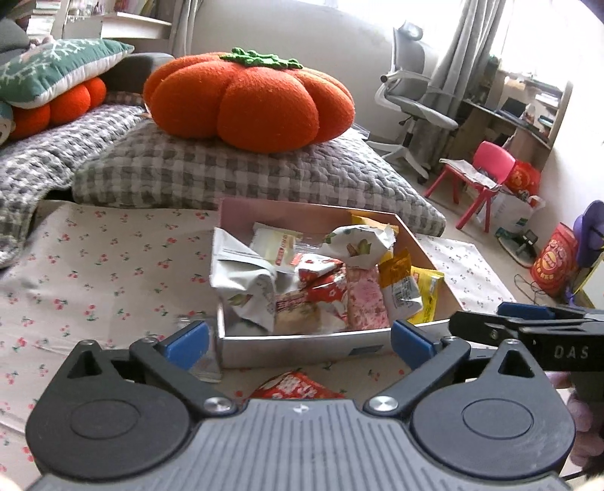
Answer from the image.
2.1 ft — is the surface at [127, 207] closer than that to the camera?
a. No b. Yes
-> b
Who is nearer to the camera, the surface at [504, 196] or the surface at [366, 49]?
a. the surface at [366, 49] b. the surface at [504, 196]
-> b
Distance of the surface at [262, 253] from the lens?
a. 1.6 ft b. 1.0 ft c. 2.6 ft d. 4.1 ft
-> b
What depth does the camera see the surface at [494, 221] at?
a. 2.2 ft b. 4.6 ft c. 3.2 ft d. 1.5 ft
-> b
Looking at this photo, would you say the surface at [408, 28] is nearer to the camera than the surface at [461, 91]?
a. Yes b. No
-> a
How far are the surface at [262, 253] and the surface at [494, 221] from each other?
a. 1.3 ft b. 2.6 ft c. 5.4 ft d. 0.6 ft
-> c
